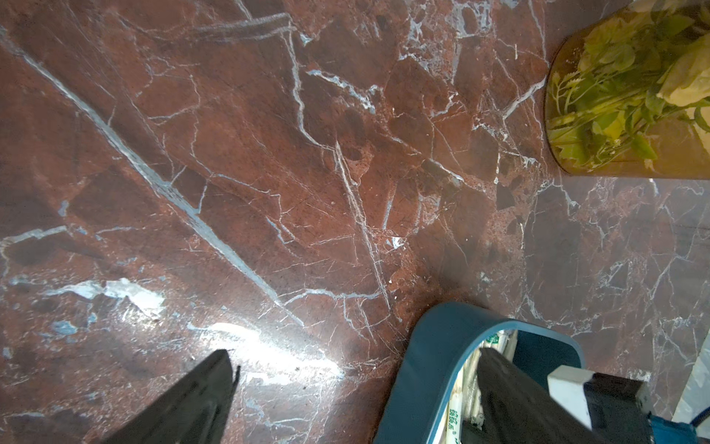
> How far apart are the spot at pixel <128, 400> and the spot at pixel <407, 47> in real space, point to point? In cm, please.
approximately 30 cm
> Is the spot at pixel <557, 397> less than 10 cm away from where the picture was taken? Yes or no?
no
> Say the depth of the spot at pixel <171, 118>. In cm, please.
approximately 15 cm
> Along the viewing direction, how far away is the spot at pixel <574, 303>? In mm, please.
approximately 318 mm
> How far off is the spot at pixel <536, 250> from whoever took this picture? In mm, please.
approximately 279 mm
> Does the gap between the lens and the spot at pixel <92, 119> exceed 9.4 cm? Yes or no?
yes
